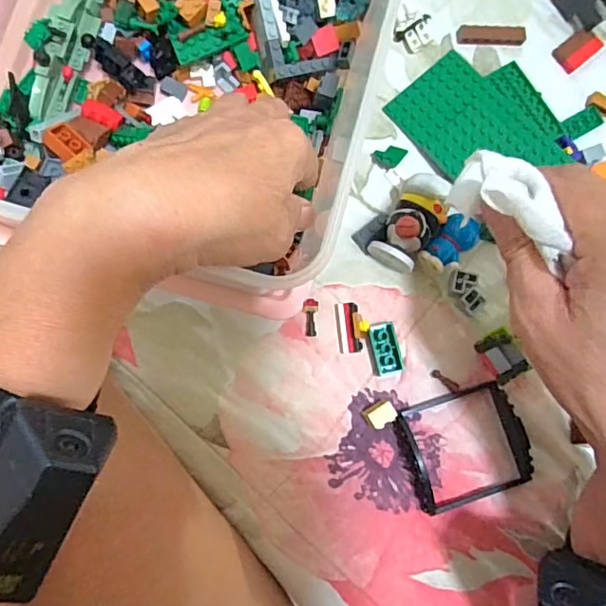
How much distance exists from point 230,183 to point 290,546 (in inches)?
9.32

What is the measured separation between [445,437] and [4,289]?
0.881ft

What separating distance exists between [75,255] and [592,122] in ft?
1.209

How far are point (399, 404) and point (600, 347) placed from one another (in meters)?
0.146

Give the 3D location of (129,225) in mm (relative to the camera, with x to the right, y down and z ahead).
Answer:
(-59, -26, 181)

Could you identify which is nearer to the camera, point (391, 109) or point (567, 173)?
point (567, 173)

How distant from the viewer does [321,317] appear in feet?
1.153

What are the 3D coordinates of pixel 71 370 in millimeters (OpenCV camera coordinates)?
(-83, 24, 191)

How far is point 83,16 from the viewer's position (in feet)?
1.109

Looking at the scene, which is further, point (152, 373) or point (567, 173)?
point (152, 373)

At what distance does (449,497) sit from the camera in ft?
1.128

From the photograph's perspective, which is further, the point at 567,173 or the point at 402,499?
the point at 402,499

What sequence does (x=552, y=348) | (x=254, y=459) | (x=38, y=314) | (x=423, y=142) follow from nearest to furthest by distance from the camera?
(x=38, y=314), (x=552, y=348), (x=254, y=459), (x=423, y=142)

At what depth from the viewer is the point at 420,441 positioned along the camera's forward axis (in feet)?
1.136

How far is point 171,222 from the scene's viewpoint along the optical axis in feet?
0.611

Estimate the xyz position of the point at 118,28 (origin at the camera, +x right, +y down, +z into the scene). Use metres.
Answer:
(-0.120, -0.179, 0.341)

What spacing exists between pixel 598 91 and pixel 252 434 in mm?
342

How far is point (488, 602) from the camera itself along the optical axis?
1.128 feet

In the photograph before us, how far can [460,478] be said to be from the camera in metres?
0.346

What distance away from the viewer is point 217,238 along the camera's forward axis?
200 millimetres

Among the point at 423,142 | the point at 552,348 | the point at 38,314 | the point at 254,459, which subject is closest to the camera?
the point at 38,314

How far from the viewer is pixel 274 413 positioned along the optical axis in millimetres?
338

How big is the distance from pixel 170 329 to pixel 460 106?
0.798 ft
